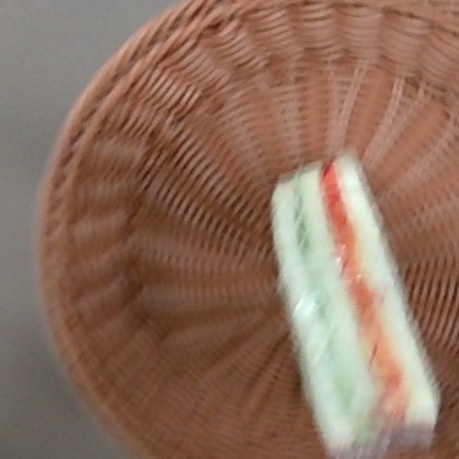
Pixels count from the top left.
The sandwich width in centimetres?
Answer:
5.4 cm.
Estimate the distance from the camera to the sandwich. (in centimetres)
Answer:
30.8 cm.
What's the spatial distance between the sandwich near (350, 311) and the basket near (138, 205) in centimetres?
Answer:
15.1 cm.
